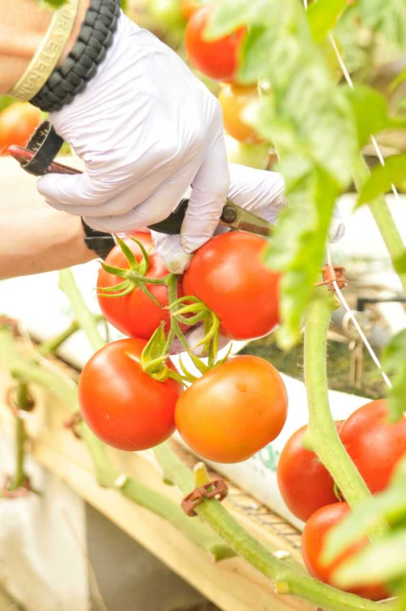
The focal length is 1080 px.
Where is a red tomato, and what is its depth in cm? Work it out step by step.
Location: (126, 397)
Endpoints: (98, 351), (153, 445)
Size in pixels = √((153 − 98)² + (445 − 351)²) = 109 px
Real size ≈ 6.9 cm
Depth = focal length × real size ÷ size in pixels = 1080 × 6.9 ÷ 109 = 68.4 cm
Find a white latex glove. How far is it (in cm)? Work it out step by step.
Location: (142, 143)
Endpoints: (130, 20), (185, 266)
Size in pixels = √((185 − 130)² + (266 − 20)²) = 252 px
Real size ≈ 16.3 cm
Depth = focal length × real size ÷ size in pixels = 1080 × 16.3 ÷ 252 = 69.9 cm
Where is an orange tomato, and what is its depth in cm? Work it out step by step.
Location: (232, 410)
Endpoints: (186, 442), (280, 375)
Size in pixels = √((280 − 186)² + (442 − 375)²) = 115 px
Real size ≈ 6.8 cm
Depth = focal length × real size ÷ size in pixels = 1080 × 6.8 ÷ 115 = 63.9 cm
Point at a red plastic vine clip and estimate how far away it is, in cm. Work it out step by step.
Location: (203, 493)
Endpoints: (181, 508), (226, 484)
Size in pixels = √((226 − 181)² + (508 − 484)²) = 51 px
Real size ≈ 3.3 cm
Depth = focal length × real size ÷ size in pixels = 1080 × 3.3 ÷ 51 = 69.9 cm
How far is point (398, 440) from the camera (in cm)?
64.4
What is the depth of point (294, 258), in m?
0.359
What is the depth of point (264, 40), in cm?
37.1
